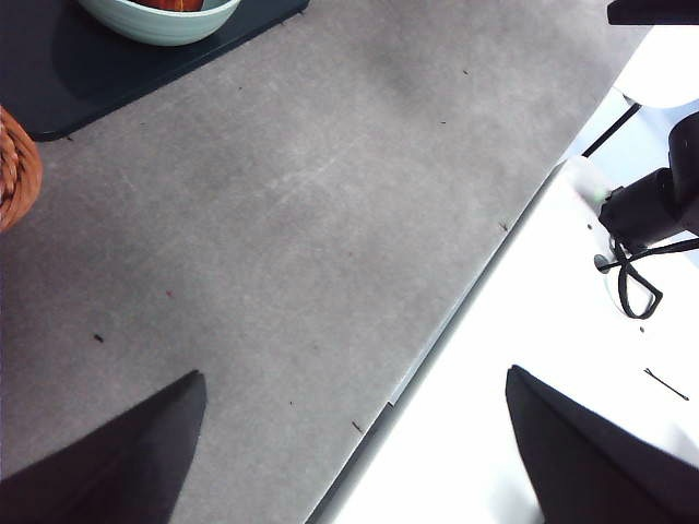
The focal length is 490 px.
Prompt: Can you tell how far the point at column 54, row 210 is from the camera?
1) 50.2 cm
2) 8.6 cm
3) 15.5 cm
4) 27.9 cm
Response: 4

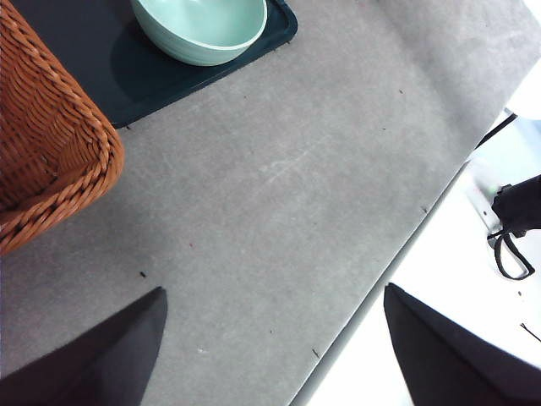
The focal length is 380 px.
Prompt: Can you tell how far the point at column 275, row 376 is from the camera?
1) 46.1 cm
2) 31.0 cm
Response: 2

